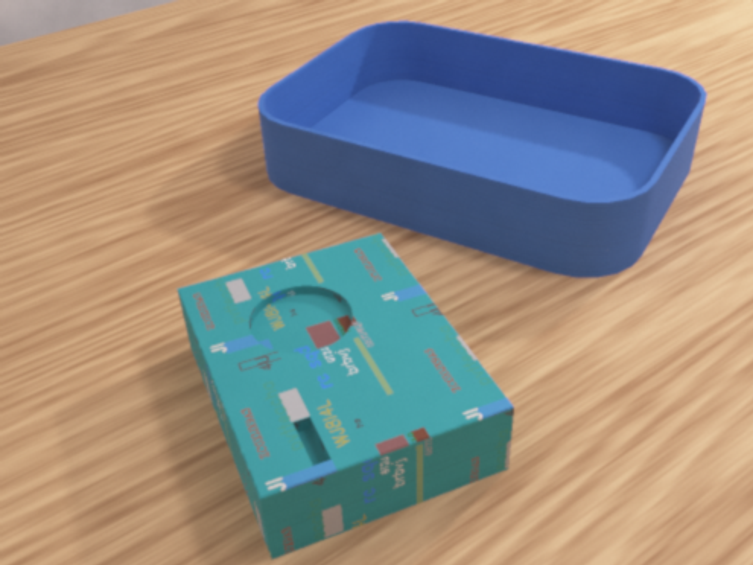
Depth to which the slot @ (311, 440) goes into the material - 6mm
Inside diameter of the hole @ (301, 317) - 41mm
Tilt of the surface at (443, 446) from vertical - 0 deg
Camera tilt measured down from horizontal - 38 deg
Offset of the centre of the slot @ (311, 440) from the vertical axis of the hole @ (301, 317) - 65mm
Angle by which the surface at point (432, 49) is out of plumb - 0 deg
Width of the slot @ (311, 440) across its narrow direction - 6mm
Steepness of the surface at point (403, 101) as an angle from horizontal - 0 deg
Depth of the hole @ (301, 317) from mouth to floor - 5mm
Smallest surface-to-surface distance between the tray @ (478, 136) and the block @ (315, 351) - 50mm
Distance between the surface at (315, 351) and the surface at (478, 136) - 238mm
